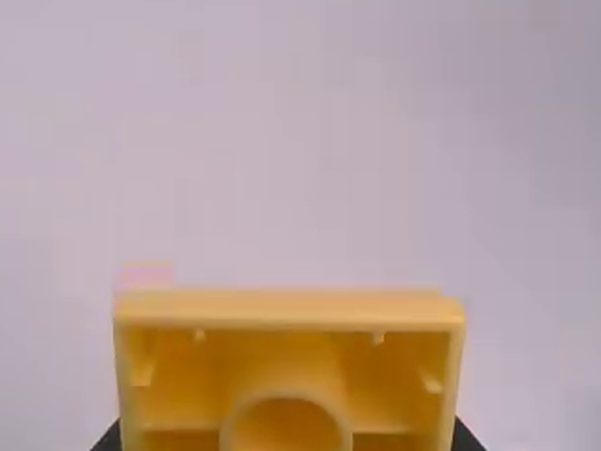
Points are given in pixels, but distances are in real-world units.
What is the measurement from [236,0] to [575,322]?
219mm

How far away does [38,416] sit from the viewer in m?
0.264

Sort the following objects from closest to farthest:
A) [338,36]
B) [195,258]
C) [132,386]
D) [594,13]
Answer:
[132,386], [195,258], [338,36], [594,13]

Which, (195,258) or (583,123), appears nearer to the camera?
(195,258)

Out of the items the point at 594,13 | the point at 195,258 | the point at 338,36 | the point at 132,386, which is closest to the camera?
the point at 132,386

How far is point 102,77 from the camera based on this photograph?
1.069 ft

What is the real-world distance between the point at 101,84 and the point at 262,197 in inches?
3.57

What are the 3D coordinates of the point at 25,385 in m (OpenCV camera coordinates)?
(-0.102, 0.059, 0.267)

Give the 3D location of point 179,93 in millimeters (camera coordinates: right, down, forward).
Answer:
(-56, -61, 329)

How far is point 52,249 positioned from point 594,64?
28.8 cm

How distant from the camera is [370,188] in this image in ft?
1.075

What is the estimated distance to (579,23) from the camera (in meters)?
0.394

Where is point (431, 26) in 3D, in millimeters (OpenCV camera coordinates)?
(68, -103, 374)

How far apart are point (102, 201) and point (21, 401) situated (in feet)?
0.280

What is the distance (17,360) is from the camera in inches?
10.62

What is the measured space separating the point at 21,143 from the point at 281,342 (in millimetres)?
262

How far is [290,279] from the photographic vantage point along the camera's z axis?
0.303 metres

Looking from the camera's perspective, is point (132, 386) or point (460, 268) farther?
point (460, 268)

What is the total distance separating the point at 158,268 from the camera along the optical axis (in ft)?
0.966

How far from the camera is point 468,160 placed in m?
0.343

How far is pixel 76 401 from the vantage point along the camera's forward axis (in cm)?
26.8

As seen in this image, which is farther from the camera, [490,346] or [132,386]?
[490,346]
